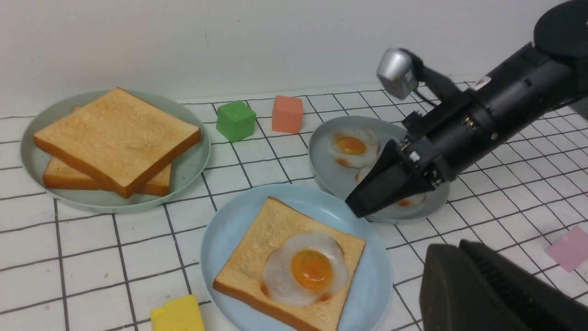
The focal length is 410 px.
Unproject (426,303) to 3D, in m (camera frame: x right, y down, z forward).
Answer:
(0.035, 0.036, 0.113)

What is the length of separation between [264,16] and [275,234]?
29.3 centimetres

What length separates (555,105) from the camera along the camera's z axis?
0.337m

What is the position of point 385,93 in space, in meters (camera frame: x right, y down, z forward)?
(0.163, -0.143, 0.763)

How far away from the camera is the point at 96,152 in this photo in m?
0.440

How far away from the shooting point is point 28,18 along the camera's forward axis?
0.426 meters

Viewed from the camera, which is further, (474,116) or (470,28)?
(470,28)

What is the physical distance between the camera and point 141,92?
0.539 meters

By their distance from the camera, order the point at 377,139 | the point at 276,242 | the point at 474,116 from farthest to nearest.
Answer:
the point at 377,139 → the point at 276,242 → the point at 474,116

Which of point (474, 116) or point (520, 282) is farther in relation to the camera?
point (474, 116)

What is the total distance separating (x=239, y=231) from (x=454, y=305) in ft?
1.222

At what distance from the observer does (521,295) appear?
0.286 ft

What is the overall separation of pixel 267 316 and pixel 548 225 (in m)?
0.444

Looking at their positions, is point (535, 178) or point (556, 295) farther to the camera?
point (535, 178)

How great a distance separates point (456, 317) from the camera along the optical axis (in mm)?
80

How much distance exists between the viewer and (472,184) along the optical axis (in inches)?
24.57

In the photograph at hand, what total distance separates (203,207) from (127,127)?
0.129 metres

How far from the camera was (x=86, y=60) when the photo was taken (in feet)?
1.590

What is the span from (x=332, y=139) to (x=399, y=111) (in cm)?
19.3

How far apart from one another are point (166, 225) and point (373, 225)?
240mm

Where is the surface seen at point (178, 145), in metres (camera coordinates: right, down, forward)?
(-0.135, -0.029, 0.473)

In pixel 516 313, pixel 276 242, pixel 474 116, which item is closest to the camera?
pixel 516 313

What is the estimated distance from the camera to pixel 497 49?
81.9 cm
